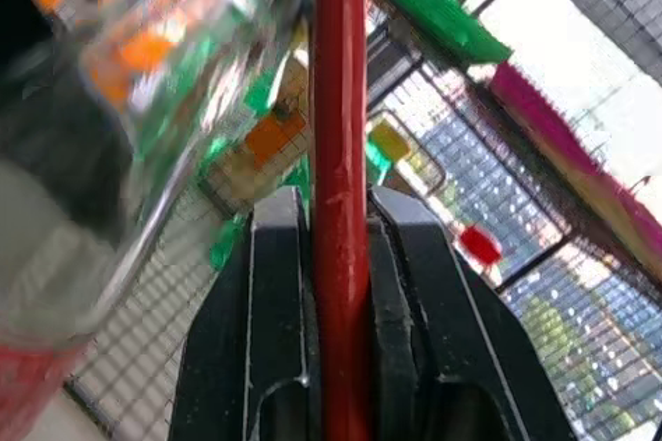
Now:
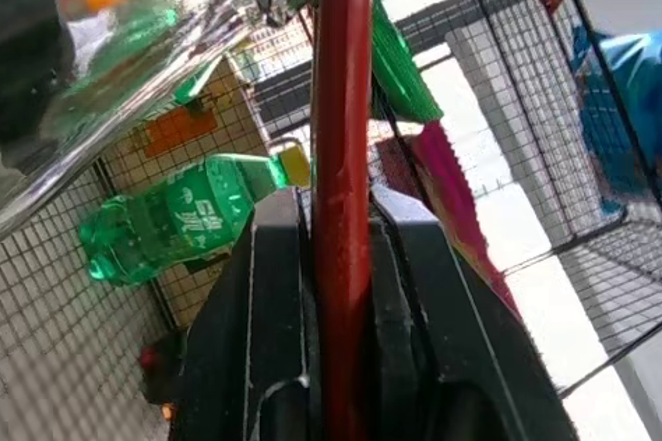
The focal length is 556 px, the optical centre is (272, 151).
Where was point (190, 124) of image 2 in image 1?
[281, 129]
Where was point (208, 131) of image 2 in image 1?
[298, 132]
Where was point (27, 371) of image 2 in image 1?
hidden
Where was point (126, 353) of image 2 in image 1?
hidden
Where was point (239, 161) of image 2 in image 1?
hidden
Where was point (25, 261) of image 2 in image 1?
[171, 301]
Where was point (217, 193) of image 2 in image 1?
hidden
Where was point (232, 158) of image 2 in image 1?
hidden
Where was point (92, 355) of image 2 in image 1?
hidden
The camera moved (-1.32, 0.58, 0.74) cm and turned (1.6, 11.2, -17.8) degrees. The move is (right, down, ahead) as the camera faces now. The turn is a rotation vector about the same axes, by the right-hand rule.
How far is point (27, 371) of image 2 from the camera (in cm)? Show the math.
Match in image 1: hidden, so can't triangulate
Estimated depth ~ 25.1 cm
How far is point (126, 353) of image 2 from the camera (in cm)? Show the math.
Match in image 1: hidden, so can't triangulate
Estimated depth ~ 35.7 cm
